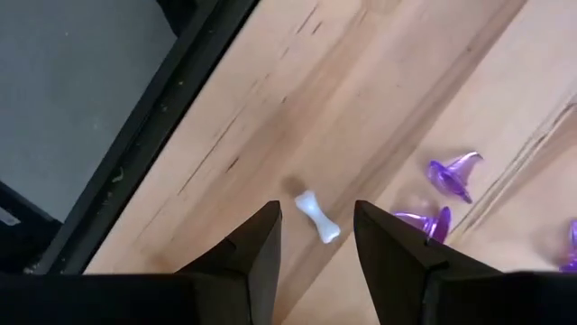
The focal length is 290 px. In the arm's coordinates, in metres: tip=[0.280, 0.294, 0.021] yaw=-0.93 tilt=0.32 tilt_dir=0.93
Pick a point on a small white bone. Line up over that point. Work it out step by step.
Small white bone: at (307, 204)
Where the gripper would land: (322, 200)
Offset right in the picture: about -0.007 m
Offset up in the picture: about -0.002 m
Picture right, in the arm's axes = (cos(yaw), sin(yaw)) = (cos(-0.93), sin(-0.93)) = (0.598, -0.802)
Picture up, in the arm's axes = (-sin(yaw), cos(yaw)) = (0.802, 0.598)
Move = offset right * picture right + offset up * picture up = -0.007 * (0.598, -0.802) + (-0.002) * (0.802, 0.598) = (-0.006, 0.004) m
Goal = tip + move = (0.280, 0.294) + (-0.006, 0.004) = (0.274, 0.298) m
Length of the move = sqrt((-0.006)^2 + 0.004^2) = 0.007 m
Already lined up (within 0.02 m)? 0.007 < 0.02, so yes
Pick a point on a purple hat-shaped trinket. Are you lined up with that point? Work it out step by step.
Purple hat-shaped trinket: at (447, 176)
Where the gripper would land: (322, 200)
Offset right in the picture: about 0.056 m
Offset up in the picture: about 0.011 m
Picture right, in the arm's axes = (cos(yaw), sin(yaw)) = (cos(-0.93), sin(-0.93)) = (0.598, -0.802)
Picture up, in the arm's axes = (-sin(yaw), cos(yaw)) = (0.802, 0.598)
Move = offset right * picture right + offset up * picture up = 0.056 * (0.598, -0.802) + 0.011 * (0.802, 0.598) = (0.042, -0.038) m
Goal = tip + move = (0.280, 0.294) + (0.042, -0.038) = (0.322, 0.256) m
Length of the move = sqrt(0.042^2 + (-0.038)^2) = 0.057 m
Lined up (within 0.02 m)? 0.057 >= 0.02, so no
